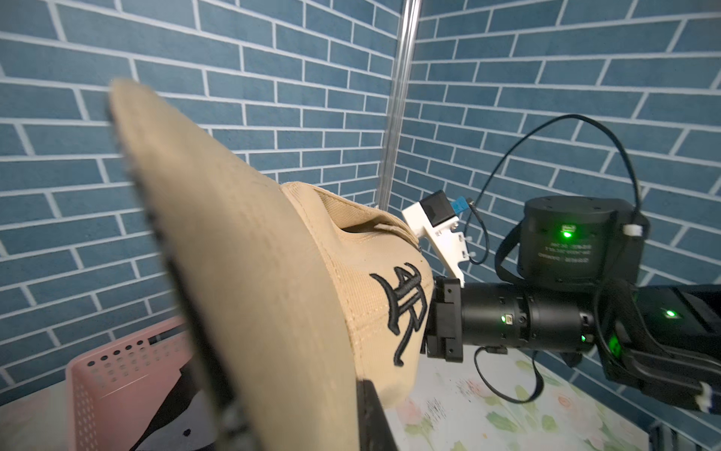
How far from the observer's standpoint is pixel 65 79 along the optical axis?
1.027ft

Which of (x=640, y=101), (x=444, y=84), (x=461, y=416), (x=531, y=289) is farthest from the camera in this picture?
(x=444, y=84)

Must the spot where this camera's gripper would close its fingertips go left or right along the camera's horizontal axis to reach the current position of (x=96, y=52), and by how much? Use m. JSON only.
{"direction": "left", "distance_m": 0.325}

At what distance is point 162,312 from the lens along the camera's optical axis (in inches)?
19.90

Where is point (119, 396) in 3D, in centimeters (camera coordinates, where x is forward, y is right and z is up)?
(40.5, -37.5, -23.2)

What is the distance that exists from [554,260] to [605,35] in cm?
46.1

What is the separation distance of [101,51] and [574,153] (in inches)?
29.20

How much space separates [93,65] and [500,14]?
66.7 centimetres

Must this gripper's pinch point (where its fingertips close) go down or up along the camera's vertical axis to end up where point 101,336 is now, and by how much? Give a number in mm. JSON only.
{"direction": "down", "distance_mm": 107}

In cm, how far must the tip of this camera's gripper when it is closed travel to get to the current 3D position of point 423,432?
40.9

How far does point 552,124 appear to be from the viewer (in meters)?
0.471

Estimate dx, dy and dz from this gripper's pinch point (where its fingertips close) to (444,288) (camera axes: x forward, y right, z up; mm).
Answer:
(110, 75, 15)

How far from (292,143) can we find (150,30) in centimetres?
26.0

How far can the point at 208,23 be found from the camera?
38.3 cm

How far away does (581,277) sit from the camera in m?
0.180

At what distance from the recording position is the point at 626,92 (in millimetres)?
399

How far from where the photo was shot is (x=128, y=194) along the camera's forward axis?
39.9 cm

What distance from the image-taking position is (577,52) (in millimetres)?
426

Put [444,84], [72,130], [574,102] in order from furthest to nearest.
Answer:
[444,84] > [574,102] > [72,130]

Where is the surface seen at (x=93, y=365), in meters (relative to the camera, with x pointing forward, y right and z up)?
(0.383, -0.395, -0.175)

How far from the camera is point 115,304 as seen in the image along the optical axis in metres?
0.442

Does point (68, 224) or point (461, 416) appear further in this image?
point (68, 224)

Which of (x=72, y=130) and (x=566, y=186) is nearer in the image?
(x=72, y=130)

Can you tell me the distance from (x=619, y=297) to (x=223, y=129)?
21.60 inches

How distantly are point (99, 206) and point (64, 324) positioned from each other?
0.627 ft

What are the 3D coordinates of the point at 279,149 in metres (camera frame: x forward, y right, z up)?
(0.537, -0.155, 0.183)

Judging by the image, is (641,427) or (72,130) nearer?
(72,130)
